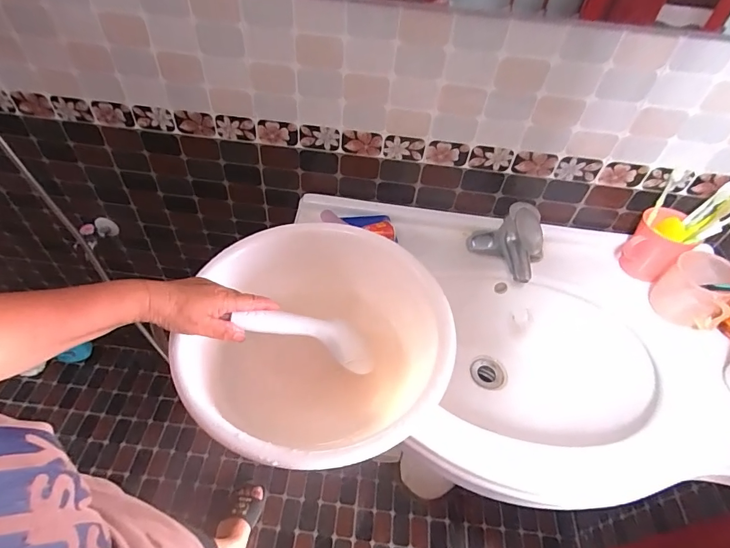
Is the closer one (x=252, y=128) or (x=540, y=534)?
(x=252, y=128)

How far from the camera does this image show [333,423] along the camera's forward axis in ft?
1.836

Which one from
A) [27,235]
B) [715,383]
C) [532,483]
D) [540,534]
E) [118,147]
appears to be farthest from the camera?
[540,534]

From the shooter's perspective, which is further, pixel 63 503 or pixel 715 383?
pixel 715 383

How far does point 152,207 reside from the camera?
908mm

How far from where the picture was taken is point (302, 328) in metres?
0.532

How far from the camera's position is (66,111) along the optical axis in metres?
0.745

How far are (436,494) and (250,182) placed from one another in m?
0.988

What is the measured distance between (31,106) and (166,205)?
0.942 ft

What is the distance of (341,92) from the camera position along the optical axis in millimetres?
654

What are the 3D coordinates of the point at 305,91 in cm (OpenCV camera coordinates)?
(-9.6, -29.3, 65.7)

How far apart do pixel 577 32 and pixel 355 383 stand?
1.831 ft

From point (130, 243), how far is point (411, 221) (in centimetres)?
68.6

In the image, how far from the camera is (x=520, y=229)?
70.5 cm

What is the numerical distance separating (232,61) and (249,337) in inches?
16.83

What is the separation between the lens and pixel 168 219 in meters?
0.928

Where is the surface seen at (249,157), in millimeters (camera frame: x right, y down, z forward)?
(-221, -222, 780)

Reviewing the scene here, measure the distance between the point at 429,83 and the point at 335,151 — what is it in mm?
200

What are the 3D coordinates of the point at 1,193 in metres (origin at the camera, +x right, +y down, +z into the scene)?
(-0.828, -0.184, 0.917)

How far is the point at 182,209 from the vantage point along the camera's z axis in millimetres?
898

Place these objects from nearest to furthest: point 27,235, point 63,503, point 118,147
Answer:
point 63,503
point 118,147
point 27,235

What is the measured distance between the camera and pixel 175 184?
2.773 feet

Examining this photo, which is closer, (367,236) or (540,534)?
(367,236)
